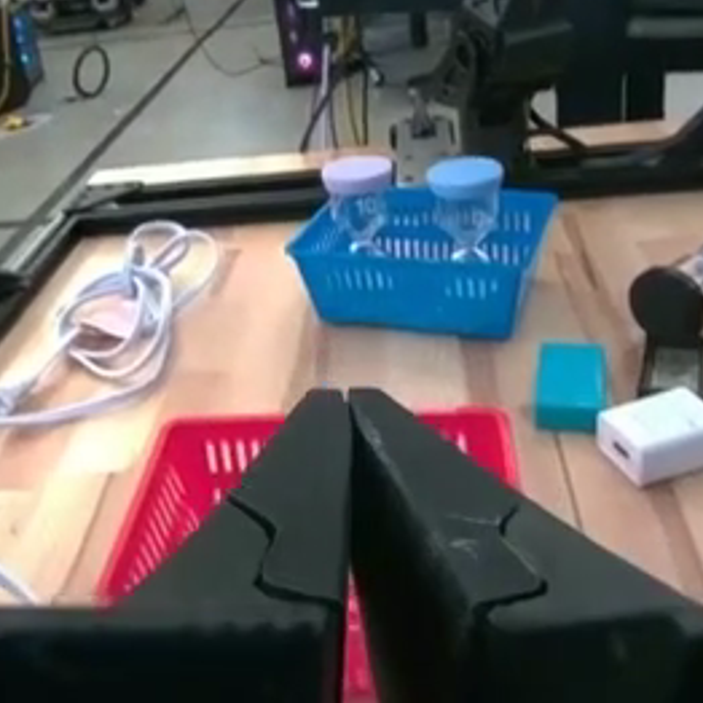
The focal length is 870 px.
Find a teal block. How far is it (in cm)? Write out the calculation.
Location: (570, 401)
Edges: (535, 387), (605, 387)
Span in the image = 605 - 535 = 70 px
Actual span ≈ 3.5 cm
Depth = focal length × actual span / span in the image = 870 × 3.5 / 70 = 43.5 cm
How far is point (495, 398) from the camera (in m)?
0.475
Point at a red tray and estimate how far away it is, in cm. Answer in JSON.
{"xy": [205, 452], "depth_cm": 39.7}
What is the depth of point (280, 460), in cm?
8.3
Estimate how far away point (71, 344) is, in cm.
58.1
